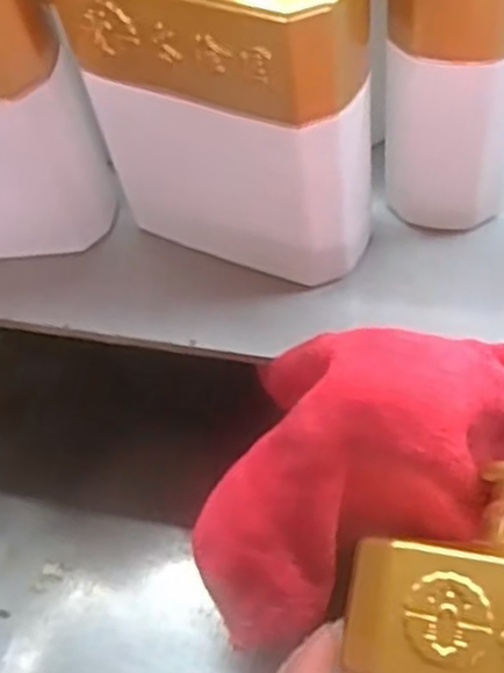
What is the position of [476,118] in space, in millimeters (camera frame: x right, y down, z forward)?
(84, -81, 295)

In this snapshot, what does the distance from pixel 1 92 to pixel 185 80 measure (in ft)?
0.235

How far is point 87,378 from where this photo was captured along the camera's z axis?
510 mm

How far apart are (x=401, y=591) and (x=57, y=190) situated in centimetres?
20.6

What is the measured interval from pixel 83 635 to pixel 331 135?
25.5cm

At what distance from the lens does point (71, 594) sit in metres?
0.395

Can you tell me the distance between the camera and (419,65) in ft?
0.930

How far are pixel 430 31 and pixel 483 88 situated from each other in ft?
0.096

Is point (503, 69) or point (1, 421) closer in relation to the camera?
point (503, 69)

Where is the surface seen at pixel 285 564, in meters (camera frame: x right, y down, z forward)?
(0.013, 0.087, 0.313)

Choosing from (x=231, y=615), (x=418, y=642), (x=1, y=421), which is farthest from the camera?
(x=1, y=421)

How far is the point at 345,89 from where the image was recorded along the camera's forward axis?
269 millimetres

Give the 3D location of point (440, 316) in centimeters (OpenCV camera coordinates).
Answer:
(8.2, -0.9, 34.6)

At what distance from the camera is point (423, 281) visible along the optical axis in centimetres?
34.7

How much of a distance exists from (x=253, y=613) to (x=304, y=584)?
2.8 centimetres

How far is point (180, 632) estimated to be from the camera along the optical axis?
1.251 ft

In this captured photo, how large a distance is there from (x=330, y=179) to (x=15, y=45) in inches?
4.81

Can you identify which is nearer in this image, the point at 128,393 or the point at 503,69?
the point at 503,69

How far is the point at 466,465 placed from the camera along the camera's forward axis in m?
0.282

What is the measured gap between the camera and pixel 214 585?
33.3 cm

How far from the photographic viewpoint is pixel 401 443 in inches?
10.98

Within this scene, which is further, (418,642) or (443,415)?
(443,415)

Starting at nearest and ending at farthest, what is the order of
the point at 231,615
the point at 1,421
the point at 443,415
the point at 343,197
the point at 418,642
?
the point at 418,642 → the point at 443,415 → the point at 343,197 → the point at 231,615 → the point at 1,421
